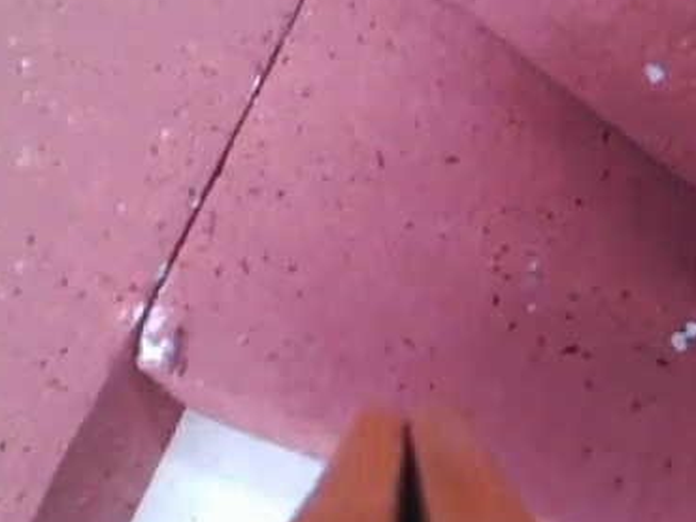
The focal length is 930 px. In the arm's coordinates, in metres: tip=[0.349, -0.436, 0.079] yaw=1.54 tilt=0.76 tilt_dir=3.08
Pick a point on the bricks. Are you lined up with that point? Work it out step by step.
Bricks: at (476, 232)
Spot straight below the gripper: (398, 512)
Error right in the image: about 0.014 m
Error up in the image: about 0.050 m
Image right, in the arm's axes = (cos(yaw), sin(yaw)) = (cos(1.54), sin(1.54)) = (0.031, 1.000)
Image up, in the arm's axes = (-sin(yaw), cos(yaw)) = (-1.000, 0.031)
Move = error right * image right + error up * image up = 0.014 * (0.031, 1.000) + 0.050 * (-1.000, 0.031) = (-0.050, 0.016) m
Target = tip + move = (0.349, -0.436) + (-0.050, 0.016) = (0.299, -0.420) m
Length of the move = sqrt((-0.050)^2 + 0.016^2) = 0.052 m
Lined up (within 0.02 m)? 0.052 >= 0.02, so no
